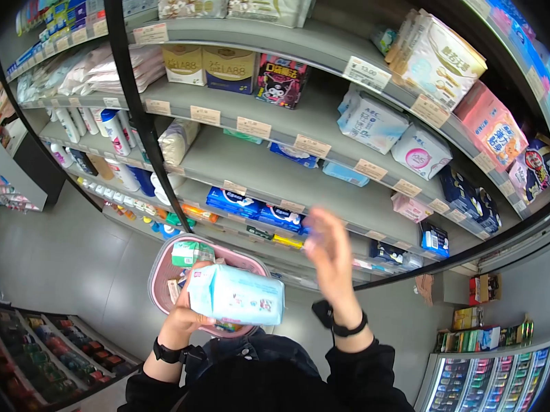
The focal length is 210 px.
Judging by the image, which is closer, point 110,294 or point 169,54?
point 169,54

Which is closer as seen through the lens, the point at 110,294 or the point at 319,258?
the point at 319,258

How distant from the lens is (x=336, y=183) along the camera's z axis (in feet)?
1.833

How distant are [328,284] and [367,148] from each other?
244 millimetres

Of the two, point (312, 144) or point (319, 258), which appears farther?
point (312, 144)

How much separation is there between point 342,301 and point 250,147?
442 millimetres

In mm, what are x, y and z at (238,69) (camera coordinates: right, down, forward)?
(-60, -230, 297)

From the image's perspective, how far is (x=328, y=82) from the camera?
1.374 feet

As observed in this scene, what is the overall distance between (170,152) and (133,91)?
188mm

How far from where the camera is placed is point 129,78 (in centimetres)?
23.8

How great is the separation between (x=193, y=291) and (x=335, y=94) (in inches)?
18.85

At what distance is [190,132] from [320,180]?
36.0cm

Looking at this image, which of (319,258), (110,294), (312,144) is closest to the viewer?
(319,258)

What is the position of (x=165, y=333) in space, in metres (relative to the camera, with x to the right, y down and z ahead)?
(-0.187, 0.217, 0.277)

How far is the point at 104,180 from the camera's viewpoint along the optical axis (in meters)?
0.711

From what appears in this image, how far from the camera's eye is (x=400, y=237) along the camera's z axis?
51.8cm

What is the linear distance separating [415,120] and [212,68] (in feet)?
1.223

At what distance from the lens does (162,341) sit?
0.278m

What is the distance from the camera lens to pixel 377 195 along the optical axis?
0.568 m

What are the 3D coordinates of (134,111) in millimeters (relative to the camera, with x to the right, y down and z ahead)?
(-253, -177, 294)

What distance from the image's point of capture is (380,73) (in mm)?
186

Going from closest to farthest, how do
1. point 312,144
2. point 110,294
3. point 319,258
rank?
point 319,258, point 312,144, point 110,294

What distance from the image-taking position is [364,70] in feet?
0.623
